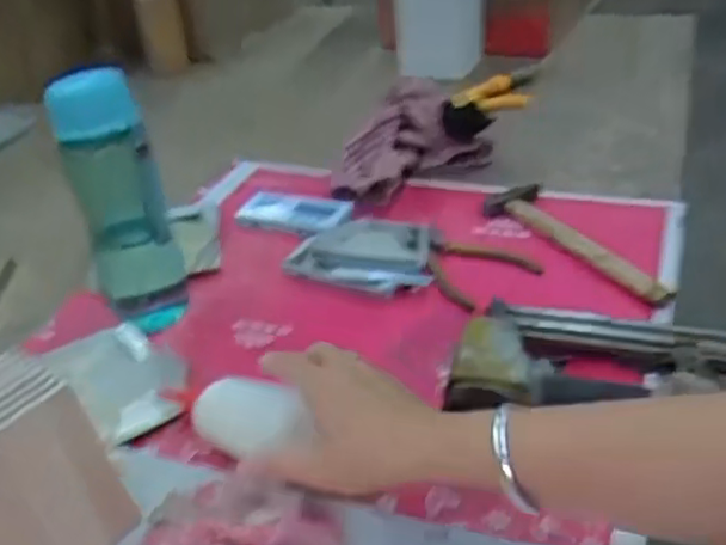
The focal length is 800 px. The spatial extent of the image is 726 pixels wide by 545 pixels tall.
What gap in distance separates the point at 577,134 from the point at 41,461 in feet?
2.519

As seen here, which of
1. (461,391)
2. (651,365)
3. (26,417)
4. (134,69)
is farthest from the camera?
(134,69)

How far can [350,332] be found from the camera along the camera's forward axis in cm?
73.5

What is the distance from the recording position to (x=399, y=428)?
19.00 inches

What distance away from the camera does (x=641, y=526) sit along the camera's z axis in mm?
404

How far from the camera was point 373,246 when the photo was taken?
0.837 m

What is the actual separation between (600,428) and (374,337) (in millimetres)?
333

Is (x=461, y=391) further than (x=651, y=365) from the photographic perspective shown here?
No

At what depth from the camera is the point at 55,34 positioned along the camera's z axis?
48.51 inches

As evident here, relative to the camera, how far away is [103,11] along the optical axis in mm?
1315

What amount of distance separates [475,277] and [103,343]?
0.357 m

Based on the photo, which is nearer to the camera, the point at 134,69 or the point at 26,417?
the point at 26,417

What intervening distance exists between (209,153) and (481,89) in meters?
0.738

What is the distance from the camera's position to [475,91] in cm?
112.7

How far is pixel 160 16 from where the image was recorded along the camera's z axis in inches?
51.49

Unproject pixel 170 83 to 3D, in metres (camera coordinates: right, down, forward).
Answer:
(-0.359, -0.352, 1.493)

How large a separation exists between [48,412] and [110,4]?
985 mm

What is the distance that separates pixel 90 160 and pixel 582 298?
45.4 centimetres

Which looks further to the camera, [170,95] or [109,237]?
[170,95]

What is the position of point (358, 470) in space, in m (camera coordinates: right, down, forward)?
(-0.002, 0.120, 0.484)

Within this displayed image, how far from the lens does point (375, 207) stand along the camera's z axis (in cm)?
90.9

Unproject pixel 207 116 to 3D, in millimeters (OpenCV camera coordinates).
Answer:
(-305, -305, 1567)

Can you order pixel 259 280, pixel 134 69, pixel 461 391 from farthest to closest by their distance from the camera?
1. pixel 134 69
2. pixel 259 280
3. pixel 461 391
